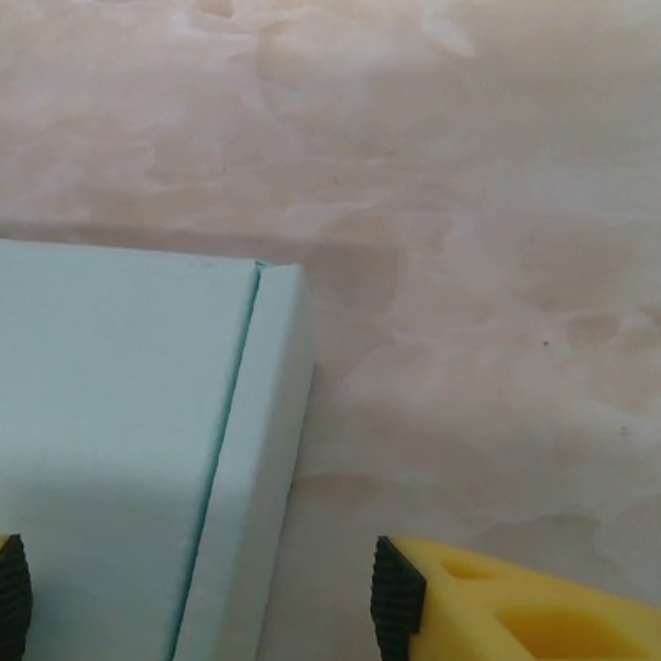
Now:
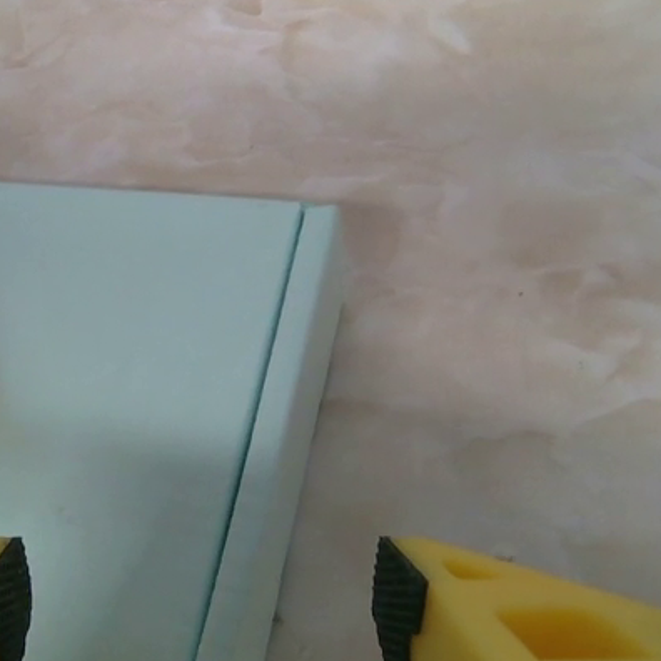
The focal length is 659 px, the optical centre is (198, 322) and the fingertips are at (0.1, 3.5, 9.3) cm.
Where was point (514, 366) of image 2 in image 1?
[543, 432]
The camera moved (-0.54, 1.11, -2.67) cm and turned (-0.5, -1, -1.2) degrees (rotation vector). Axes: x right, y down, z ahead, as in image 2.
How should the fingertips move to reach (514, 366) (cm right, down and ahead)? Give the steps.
In image 1: (543, 432)
Lens distortion: small
Without the rotation = (543, 432) rotated by (0.5, 1, 1.2) degrees = (555, 434)
Shift in y = 434 − 366 = 68 px
Pixels from centre = 434 − 322 = 112 px
Depth = (focal length × move down − pixels from centre × move ahead) ÷ shift = (659 × 1.11 − 112 × (-2.67)) ÷ 68 = (731.49 − (-299.04)) ÷ 68 = 1030.53 ÷ 68 = 15.2 cm
Right of the camera = (x − centre x) × depth ÷ focal length = (514 − 198) × 15.2 ÷ 659 = 7.3 cm
Down from the camera = (y − centre y) × depth ÷ focal length = (366 − 322) × 15.2 ÷ 659 = 1.0 cm
From the fingertips = (right, down, depth) − fingertips = (7.3, 1.0, 15.2) − (0.1, 3.5, 9.3) = (7.2, -2.5, 5.9) cm
Between the fingers? no
